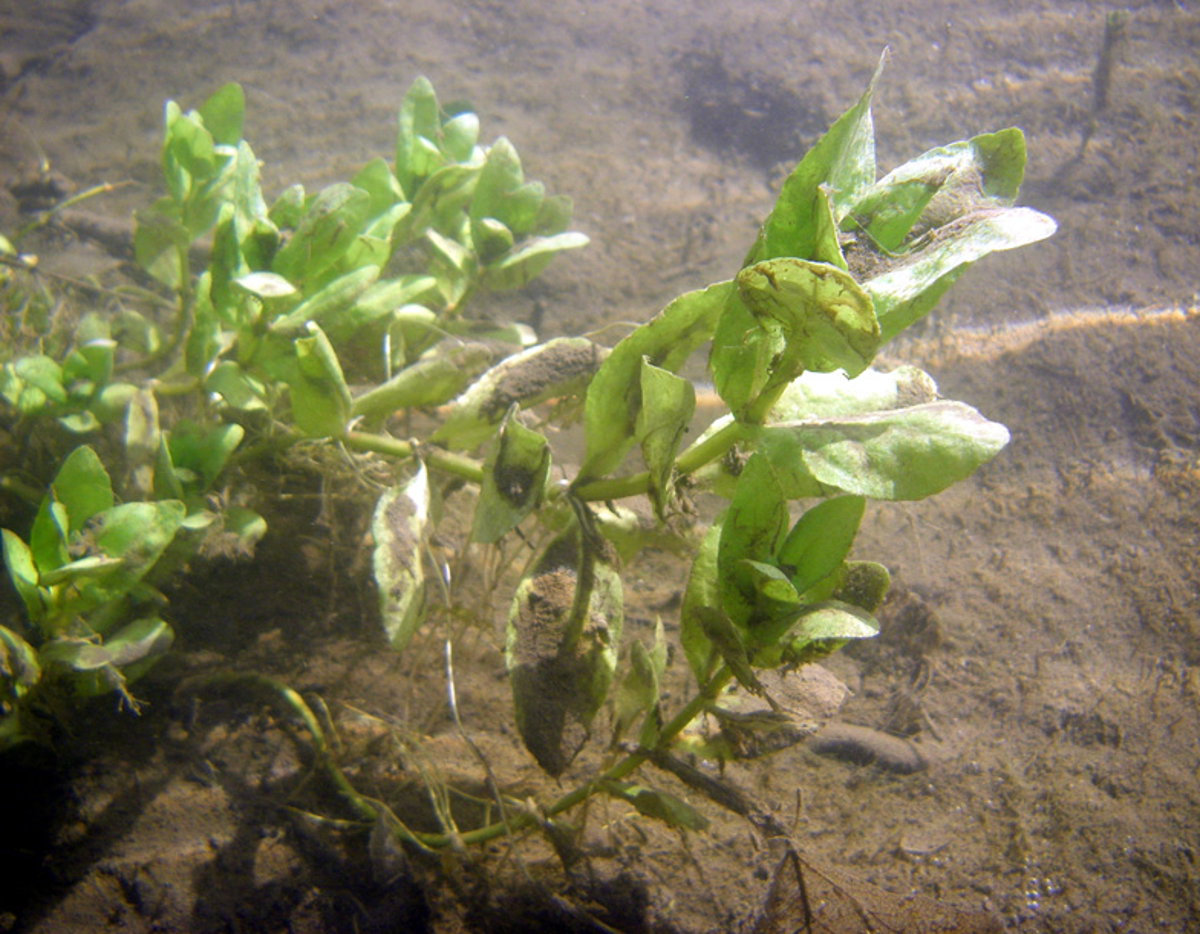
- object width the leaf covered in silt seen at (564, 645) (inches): 0.8
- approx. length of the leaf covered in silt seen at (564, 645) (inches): 1.7
